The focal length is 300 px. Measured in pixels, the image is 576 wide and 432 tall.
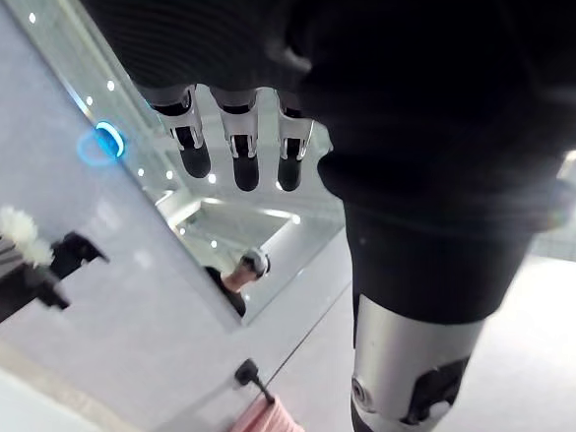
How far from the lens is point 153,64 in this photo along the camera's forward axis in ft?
0.264

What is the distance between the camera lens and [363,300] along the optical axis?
3.19 inches

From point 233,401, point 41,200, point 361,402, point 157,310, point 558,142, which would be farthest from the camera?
point 233,401

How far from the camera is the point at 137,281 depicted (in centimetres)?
55.2

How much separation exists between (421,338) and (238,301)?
26.70 inches

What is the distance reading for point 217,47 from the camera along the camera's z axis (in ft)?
0.236

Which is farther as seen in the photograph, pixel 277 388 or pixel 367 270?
pixel 277 388

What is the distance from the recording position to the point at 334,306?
965 mm

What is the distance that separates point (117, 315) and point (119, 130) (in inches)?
12.53

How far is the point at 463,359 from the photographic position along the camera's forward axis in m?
0.078

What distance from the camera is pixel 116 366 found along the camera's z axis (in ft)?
1.814

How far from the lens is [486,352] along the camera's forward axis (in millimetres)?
968

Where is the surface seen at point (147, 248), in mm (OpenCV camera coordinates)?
(-256, 59, 555)

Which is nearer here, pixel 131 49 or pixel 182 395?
pixel 131 49

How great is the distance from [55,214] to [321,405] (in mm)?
928

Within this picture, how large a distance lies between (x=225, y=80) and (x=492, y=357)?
122.5 cm

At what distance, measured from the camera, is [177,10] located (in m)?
0.064

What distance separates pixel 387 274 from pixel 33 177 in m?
0.536

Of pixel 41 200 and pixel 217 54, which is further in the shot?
pixel 41 200

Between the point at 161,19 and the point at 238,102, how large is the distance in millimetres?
54

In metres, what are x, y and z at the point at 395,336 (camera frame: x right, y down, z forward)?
(0.028, 0.032, 0.077)

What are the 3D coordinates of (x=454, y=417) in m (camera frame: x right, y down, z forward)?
(0.499, 0.605, 0.848)

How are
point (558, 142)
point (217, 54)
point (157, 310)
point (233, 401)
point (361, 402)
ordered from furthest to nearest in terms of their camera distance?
point (233, 401)
point (157, 310)
point (361, 402)
point (217, 54)
point (558, 142)
